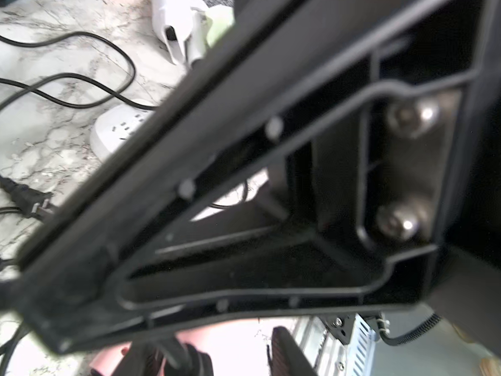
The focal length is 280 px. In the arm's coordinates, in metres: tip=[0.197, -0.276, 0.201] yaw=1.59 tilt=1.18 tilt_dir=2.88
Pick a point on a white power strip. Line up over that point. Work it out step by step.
White power strip: at (122, 119)
Where the gripper would land: (209, 340)
Gap right in the picture ~ -0.015 m
Gap up in the picture ~ 0.224 m
Picture right, in the arm's axes = (cos(yaw), sin(yaw)) = (cos(1.59), sin(1.59)) = (-0.019, 1.000)
Picture up, in the arm's axes = (-sin(yaw), cos(yaw)) = (-1.000, -0.019)
Move = gap right * picture right + gap up * picture up = -0.015 * (-0.019, 1.000) + 0.224 * (-1.000, -0.019) = (-0.224, -0.019) m
New position = tip + move = (0.197, -0.276) + (-0.224, -0.019) = (-0.027, -0.295) m
Length of the move = sqrt((-0.224)**2 + (-0.019)**2) = 0.225 m
Lined up already (within 0.02 m)? 0.225 >= 0.02, so no
